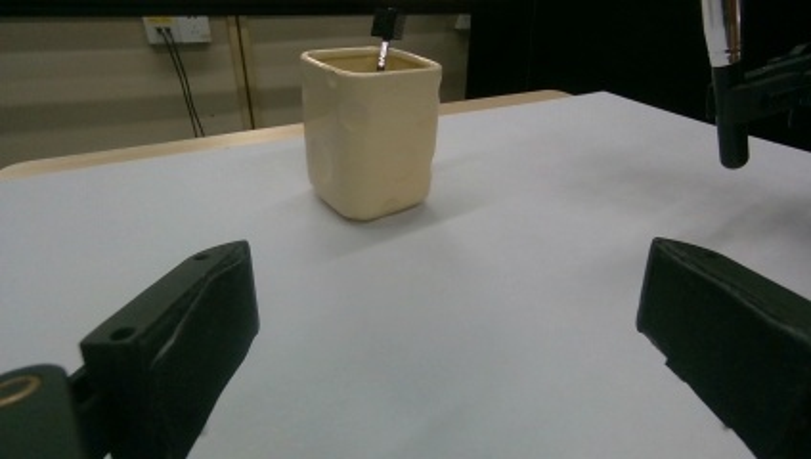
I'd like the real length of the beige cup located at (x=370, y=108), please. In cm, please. About 13.6 centimeters.
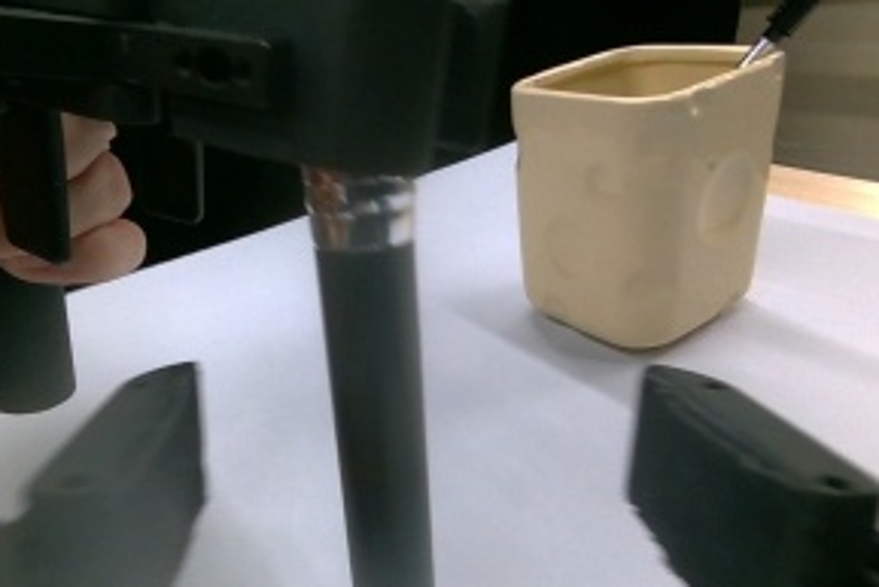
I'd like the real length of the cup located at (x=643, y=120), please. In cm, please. About 13.6 centimeters.
